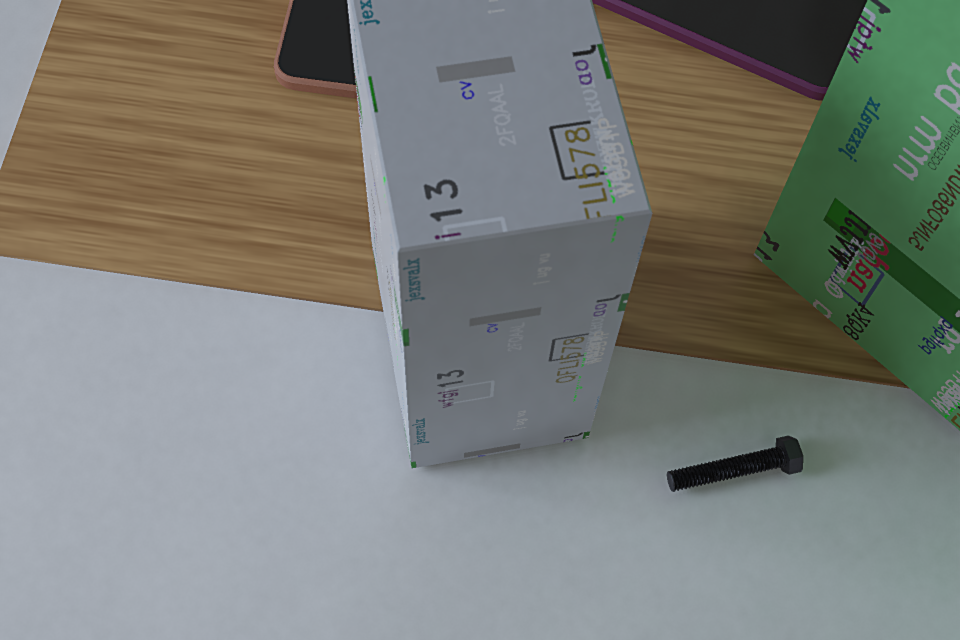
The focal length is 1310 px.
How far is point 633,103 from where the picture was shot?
546mm

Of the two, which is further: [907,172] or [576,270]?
[907,172]

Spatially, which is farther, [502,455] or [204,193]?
[204,193]

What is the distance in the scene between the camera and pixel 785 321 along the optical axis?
0.504 meters

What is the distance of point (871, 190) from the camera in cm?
43.3

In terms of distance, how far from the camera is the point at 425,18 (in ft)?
1.173

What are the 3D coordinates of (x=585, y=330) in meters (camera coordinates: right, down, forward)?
(0.031, 0.003, 0.392)

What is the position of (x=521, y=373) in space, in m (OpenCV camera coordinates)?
(0.013, 0.017, 0.413)

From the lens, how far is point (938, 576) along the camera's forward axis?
0.465 meters

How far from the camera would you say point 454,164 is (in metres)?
0.338

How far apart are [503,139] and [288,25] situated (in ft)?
0.777

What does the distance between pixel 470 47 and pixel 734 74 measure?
0.755ft

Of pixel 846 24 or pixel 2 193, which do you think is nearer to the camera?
pixel 2 193

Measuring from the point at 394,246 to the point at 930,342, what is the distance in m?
0.223

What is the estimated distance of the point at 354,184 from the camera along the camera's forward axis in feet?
1.725

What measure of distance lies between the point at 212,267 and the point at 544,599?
0.179 metres

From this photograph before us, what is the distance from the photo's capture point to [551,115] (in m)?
0.345

